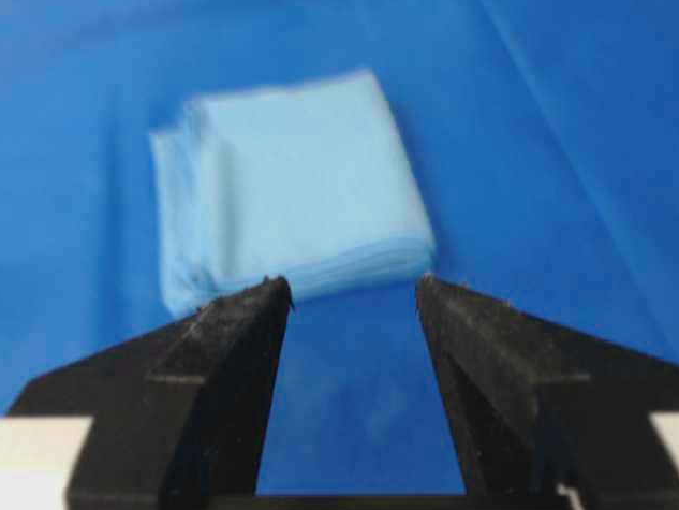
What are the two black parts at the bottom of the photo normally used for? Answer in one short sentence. They are used to grasp and hold objects.
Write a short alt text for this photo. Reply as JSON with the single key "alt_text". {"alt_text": "A folded light blue cloth on a dark blue surface, with two black gripper fingers in the foreground."}
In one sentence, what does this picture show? A pale blue folded cloth lies on a deep blue covering, seen from above between a pair of black gripper fingers.
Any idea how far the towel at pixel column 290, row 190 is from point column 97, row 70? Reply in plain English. Straight-line distance, the towel at pixel column 290, row 190 to point column 97, row 70: 7.6 inches.
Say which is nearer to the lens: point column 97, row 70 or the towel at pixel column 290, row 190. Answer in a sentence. Weighing point column 97, row 70 against the towel at pixel column 290, row 190 for camera distance, the nearer is the towel at pixel column 290, row 190.
